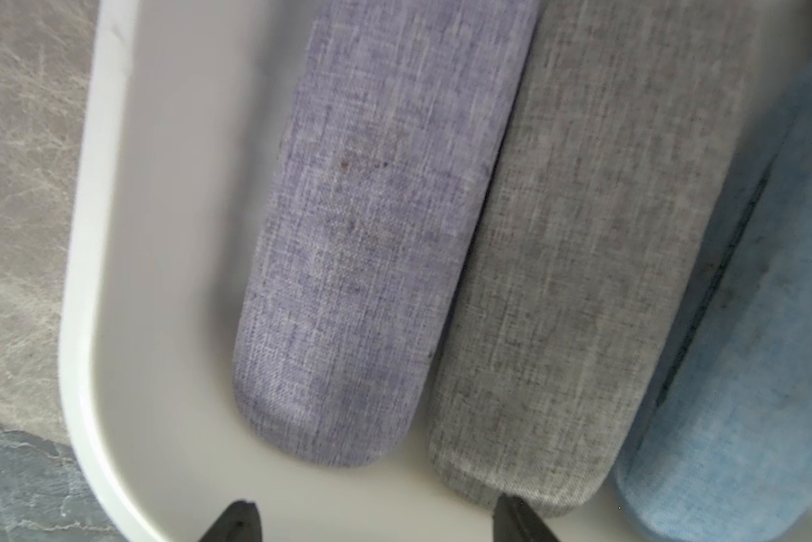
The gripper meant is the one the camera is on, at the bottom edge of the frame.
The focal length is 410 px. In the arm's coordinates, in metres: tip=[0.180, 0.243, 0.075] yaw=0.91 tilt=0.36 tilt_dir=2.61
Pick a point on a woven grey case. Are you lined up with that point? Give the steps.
Woven grey case: pixel (623, 129)
Where the gripper would land: (384, 453)
Error right in the picture ≈ 0.062 m
Error up in the picture ≈ 0.087 m
Picture right, in the arm's axes = (cos(yaw), sin(yaw)) = (cos(0.91), sin(0.91)) = (0.614, 0.790)
Picture up, in the arm's axes = (-sin(yaw), cos(yaw)) = (-0.790, 0.614)
Move = error right × picture right + error up × picture up = 0.062 × (0.614, 0.790) + 0.087 × (-0.790, 0.614) = (-0.031, 0.102) m
Target = tip + move = (0.180, 0.243) + (-0.031, 0.102) = (0.149, 0.345) m
Length of the move = √((-0.031)² + 0.102²) = 0.107 m
Lined up (within 0.02 m)? 0.107 ≥ 0.02, so no
